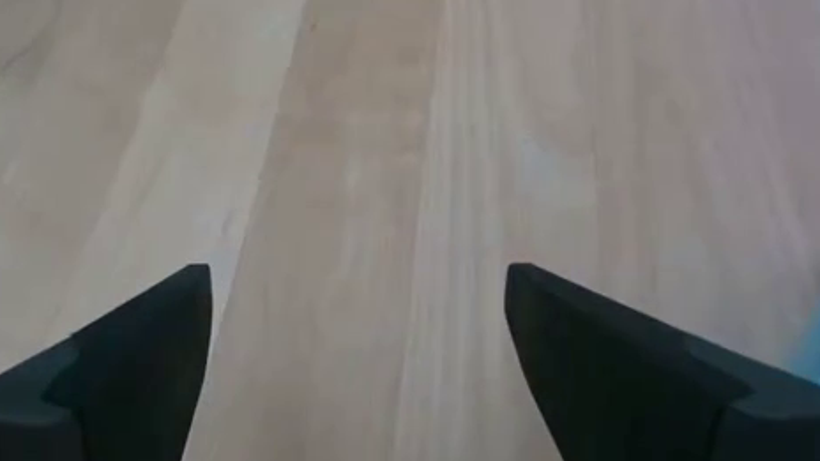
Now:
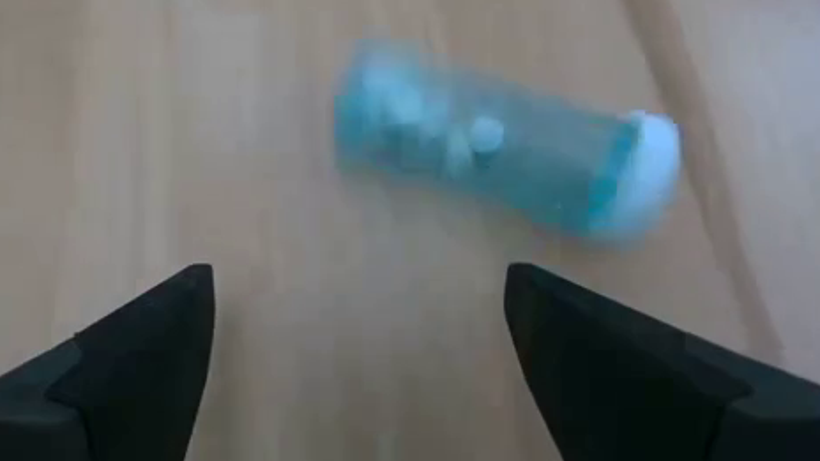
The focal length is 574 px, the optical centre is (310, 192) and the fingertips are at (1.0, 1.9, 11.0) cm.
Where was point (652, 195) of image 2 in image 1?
out of view
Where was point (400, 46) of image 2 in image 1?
[736, 196]
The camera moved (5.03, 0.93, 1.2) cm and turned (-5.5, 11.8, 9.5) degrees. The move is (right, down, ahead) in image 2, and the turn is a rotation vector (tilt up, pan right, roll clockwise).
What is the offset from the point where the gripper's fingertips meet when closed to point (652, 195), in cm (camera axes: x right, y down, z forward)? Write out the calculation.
In image 1: out of view, so can't triangulate
Estimated depth ≈ 11.9 cm
Right of the camera = (x - centre x) * depth / focal length = (652 - 310) * 11.9 / 574 = 7.1 cm
Down from the camera = (y - centre y) * depth / focal length = (195 - 192) * 11.9 / 574 = 0.1 cm
Offset = (right, down, depth) - fingertips = (7.1, 0.1, 11.9) - (1.0, 1.9, 11.0) = (6.1, -1.8, 0.9) cm
If I closed now, would that point be between the fingertips? no
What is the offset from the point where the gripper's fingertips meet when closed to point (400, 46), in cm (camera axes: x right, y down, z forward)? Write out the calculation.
In image 1: (736, 196)
Lens distortion: small
With the camera's turn undone = (736, 196) rotated by (5.5, -11.8, -9.5) degrees = (569, 90)
Parallax in x = 569 - 400 = 169 px
Pixels from centre = 569 - 310 = 259 px
Depth = (focal length * move right - pixels from centre * move ahead) / parallax = (574 * 5.03 - 259 * 1.2) / 169 = (2887.22 - 310.8) / 169 = 2576.42 / 169 = 15.2 cm
Right of the camera = (x - centre x) * depth / focal length = (400 - 310) * 15.2 / 574 = 2.4 cm
Down from the camera = (y - centre y) * depth / focal length = (46 - 192) * 15.2 / 574 = -3.9 cm
Offset = (right, down, depth) - fingertips = (2.4, -3.9, 15.2) - (1.0, 1.9, 11.0) = (1.4, -5.8, 4.2) cm
If I closed now, would that point be between the fingertips? no
